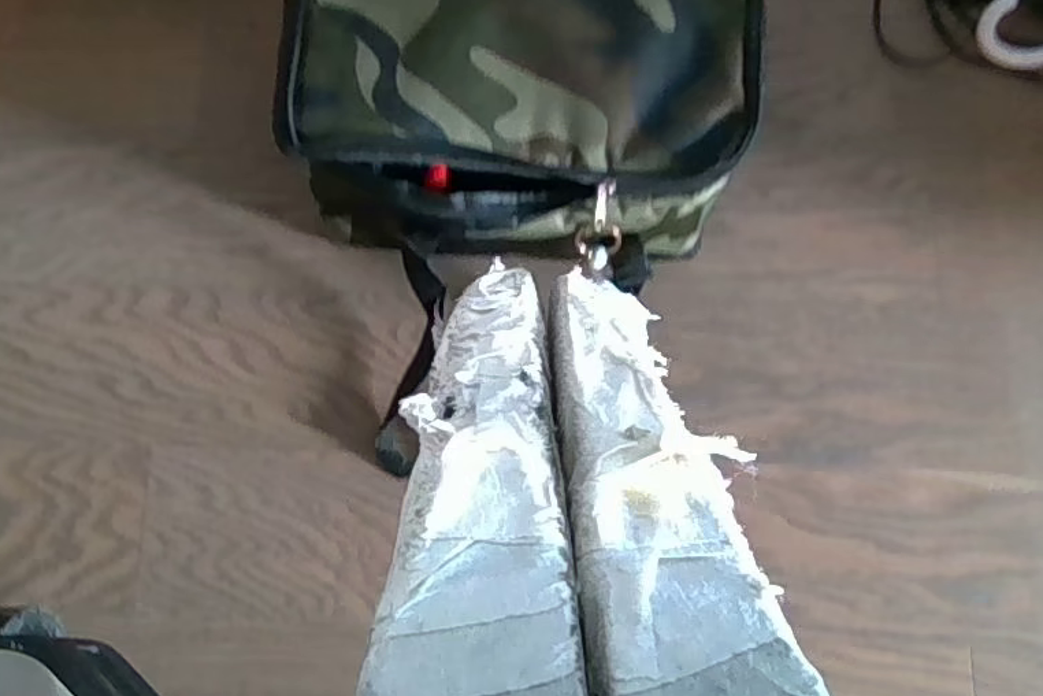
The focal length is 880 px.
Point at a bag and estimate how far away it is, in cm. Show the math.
Location: (520, 88)
Opposite edges: (311, 184), (710, 208)
Apparent span = sqrt((710 - 311)^2 + (208 - 184)^2) = 400 px
Real span ≈ 26.6 cm
Depth = focal length * real span / apparent span = 880 * 26.6 / 400 = 58.5 cm
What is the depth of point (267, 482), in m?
0.68
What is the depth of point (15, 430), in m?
0.69
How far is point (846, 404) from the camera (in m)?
0.68
